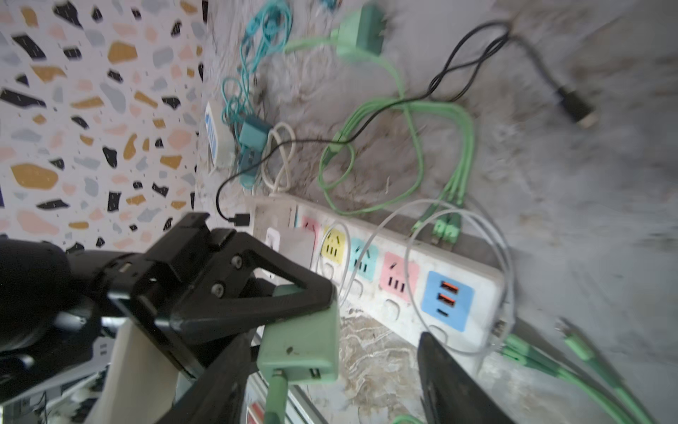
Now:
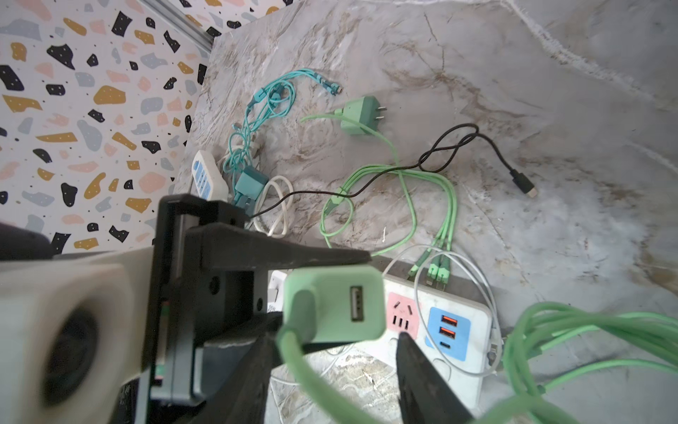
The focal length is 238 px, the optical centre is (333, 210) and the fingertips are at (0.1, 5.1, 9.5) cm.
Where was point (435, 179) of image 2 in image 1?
[449, 112]
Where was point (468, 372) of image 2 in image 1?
[467, 348]
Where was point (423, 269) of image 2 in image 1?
[426, 226]
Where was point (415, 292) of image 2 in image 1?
[413, 254]
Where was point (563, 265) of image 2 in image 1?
[620, 224]
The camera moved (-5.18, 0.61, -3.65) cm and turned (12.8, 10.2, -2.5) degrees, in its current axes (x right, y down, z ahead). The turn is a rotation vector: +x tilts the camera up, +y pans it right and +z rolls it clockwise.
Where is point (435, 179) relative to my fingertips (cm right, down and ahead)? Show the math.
Same point in image 1: (449, 112)
Lens distortion: small
Without the rotation = (449, 112) rotated by (-12.8, -10.2, 2.5) degrees = (398, 178)
Shift in x = 398 - 435 = -37 px
Pixels from centre = 398 - 333 = 65 px
Depth = (focal length * move right - pixels from centre * move ahead) / shift = (238 * (-5.18) - 65 * (-3.65)) / (-37) = (-1232.84 - (-237.25)) / (-37) = -995.59 / (-37) = 26.9 cm
Right of the camera ~ 11.5 cm
Down from the camera ~ -3.3 cm
From the fingertips = (right, down, depth) - fingertips = (11.5, -3.3, 26.9) - (0.1, 5.1, 9.5) = (11.4, -8.4, 17.4) cm
Is that point where the fingertips would close? no
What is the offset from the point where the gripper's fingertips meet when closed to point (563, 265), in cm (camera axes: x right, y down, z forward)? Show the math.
Same point in image 1: (620, 224)
Lens distortion: small
Without the rotation = (620, 224) rotated by (-12.8, -10.2, 2.5) degrees = (540, 282)
Shift in x = 540 - 563 = -23 px
Pixels from centre = 540 - 333 = 207 px
Depth = (focal length * move right - pixels from centre * move ahead) / shift = (238 * (-5.18) - 207 * (-3.65)) / (-23) = (-1232.84 - (-755.55)) / (-23) = -477.29 / (-23) = 20.8 cm
Right of the camera ~ 20.2 cm
Down from the camera ~ 4.5 cm
From the fingertips = (right, down, depth) - fingertips = (20.2, 4.5, 20.8) - (0.1, 5.1, 9.5) = (20.1, -0.6, 11.3) cm
Is that point where the fingertips would close? no
